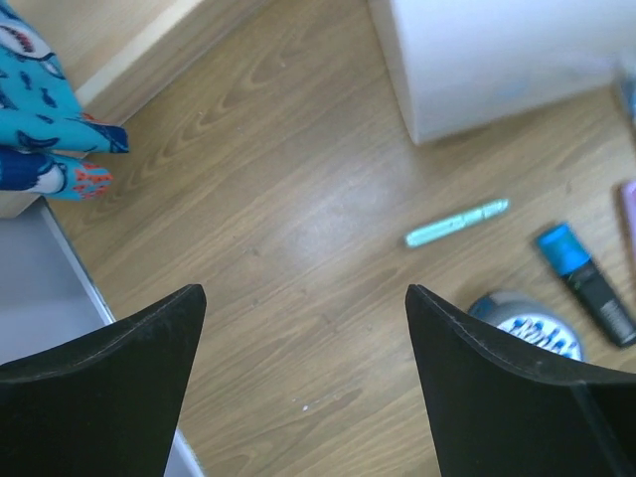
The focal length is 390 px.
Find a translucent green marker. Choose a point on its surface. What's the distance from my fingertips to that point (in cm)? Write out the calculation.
Where the fingertips would meet: at (303, 292), depth ≈ 14.9 cm
Translucent green marker: at (435, 231), depth ≈ 30.8 cm
Ahead = object depth − fingertip depth = 30.8 − 14.9 = 15.9 cm
Right of the fingertips ≈ 9.7 cm
Down from the fingertips ≈ -2.8 cm
Straight-line distance = √(ahead² + right² + down²) = √(15.9² + 9.7² + (-2.8)²) = 18.8 cm
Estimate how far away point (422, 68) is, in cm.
13.7
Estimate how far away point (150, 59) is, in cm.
32.9
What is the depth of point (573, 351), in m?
0.247
